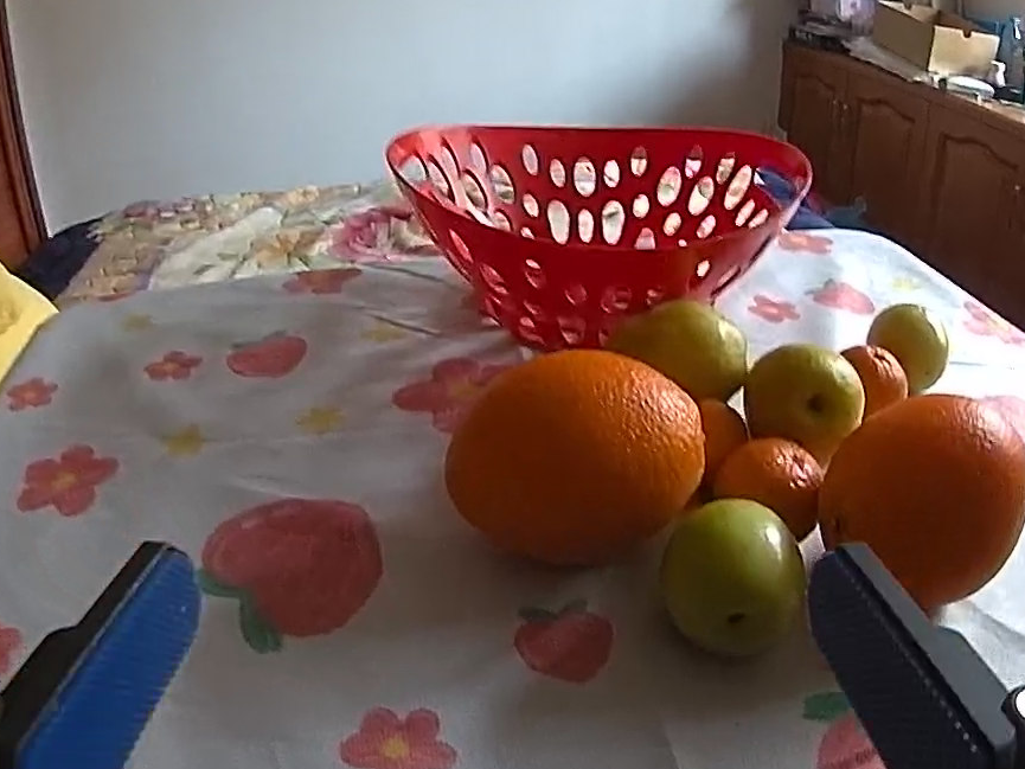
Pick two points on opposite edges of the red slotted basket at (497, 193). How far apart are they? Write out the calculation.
True span ≈ 16.5 cm
Edge pixels: (432, 236), (769, 240)
Span in the image = sqrt((769 - 432)^2 + (240 - 236)^2) = 337 px
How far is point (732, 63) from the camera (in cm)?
217.6
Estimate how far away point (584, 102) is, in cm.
218.3
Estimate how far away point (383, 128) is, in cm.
212.5
